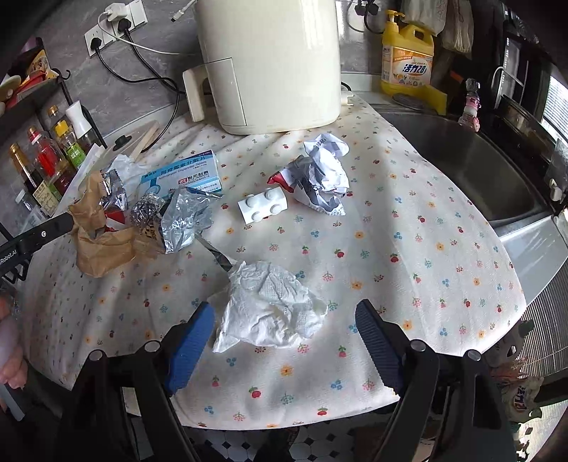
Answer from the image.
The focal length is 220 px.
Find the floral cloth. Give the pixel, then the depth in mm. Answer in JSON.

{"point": [408, 249], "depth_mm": 158}

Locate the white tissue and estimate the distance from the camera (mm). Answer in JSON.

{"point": [270, 306], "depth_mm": 139}

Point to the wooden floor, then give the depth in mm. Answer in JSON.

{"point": null, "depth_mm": null}

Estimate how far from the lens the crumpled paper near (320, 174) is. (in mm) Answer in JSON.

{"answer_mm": 167}

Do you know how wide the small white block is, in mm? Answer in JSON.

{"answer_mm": 23}

